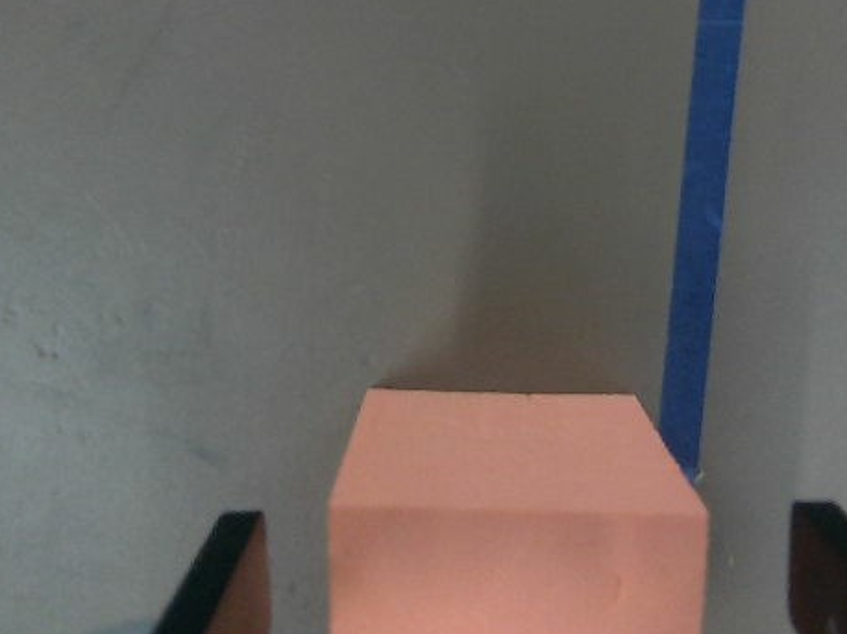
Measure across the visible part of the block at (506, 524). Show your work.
Physical size: about 6.0 cm
Endpoints: (330, 524), (707, 524)
Size in pixels = 707 - 330 = 377 px
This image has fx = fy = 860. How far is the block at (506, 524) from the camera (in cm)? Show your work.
Distance from the camera = focal length * physical size / size in pixels = 860 * 6.0 / 377 = 13.7 cm
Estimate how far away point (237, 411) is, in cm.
19.5
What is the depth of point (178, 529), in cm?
19.8
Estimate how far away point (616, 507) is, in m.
0.138
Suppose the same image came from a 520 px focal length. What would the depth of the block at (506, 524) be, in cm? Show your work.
Distance from the camera = focal length * physical size / size in pixels = 520 * 6.0 / 377 = 8.3 cm
